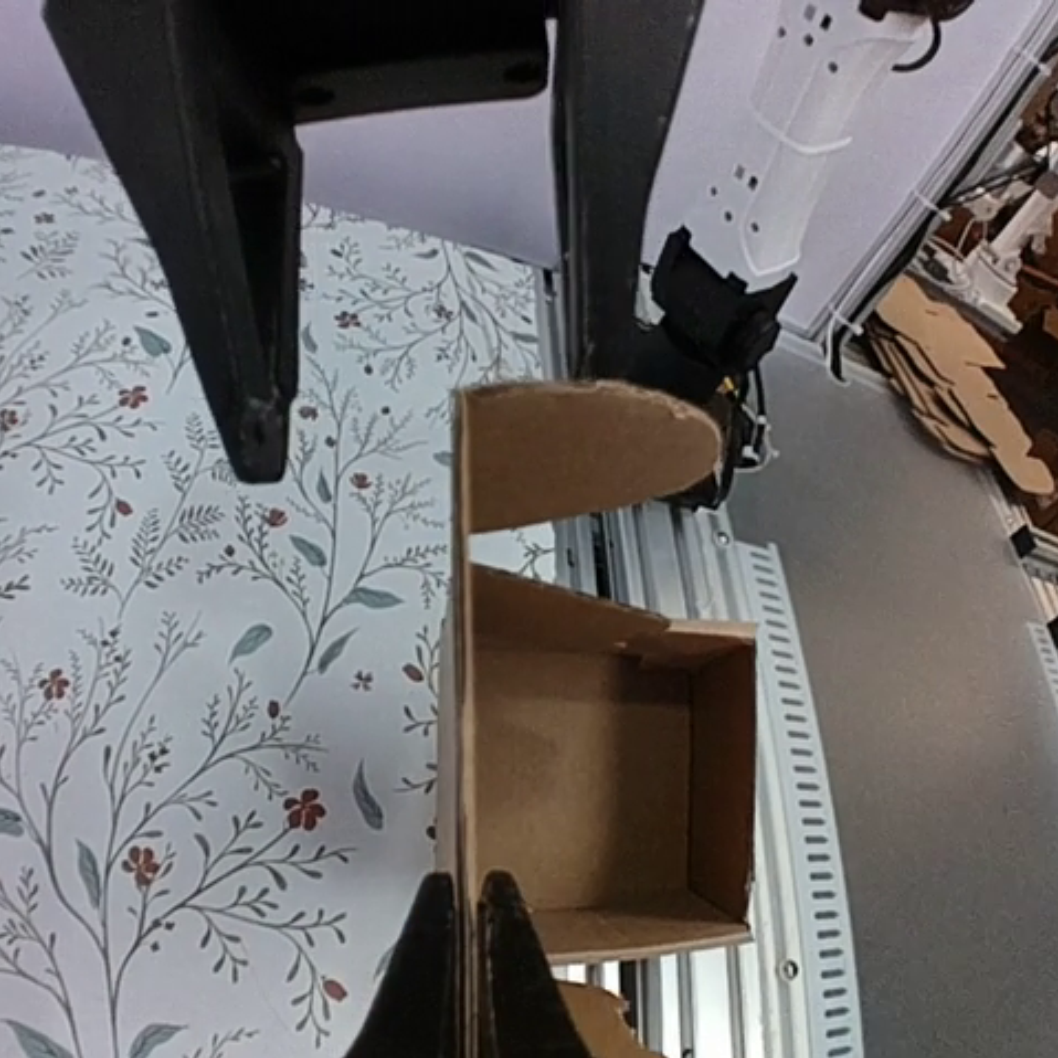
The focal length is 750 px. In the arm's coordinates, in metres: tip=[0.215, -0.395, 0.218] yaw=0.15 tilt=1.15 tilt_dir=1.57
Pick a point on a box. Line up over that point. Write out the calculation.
Box: at (597, 718)
Spot straight below the gripper: (290, 986)
Gap right in the picture ≈ 0.089 m
Gap up in the picture ≈ 0.092 m
Picture right, in the arm's axes = (cos(yaw), sin(yaw)) = (cos(0.15), sin(0.15)) = (0.989, 0.149)
Picture up, in the arm's axes = (-sin(yaw), cos(yaw)) = (-0.149, 0.989)
Move = gap right × picture right + gap up × picture up = 0.089 × (0.989, 0.149) + 0.092 × (-0.149, 0.989) = (0.074, 0.104) m
Target = tip + move = (0.215, -0.395) + (0.074, 0.104) = (0.289, -0.291) m
Distance to move = √(0.074² + 0.104²) = 0.128 m
Lined up already (within 0.02 m)? 0.128 ≥ 0.02, so no
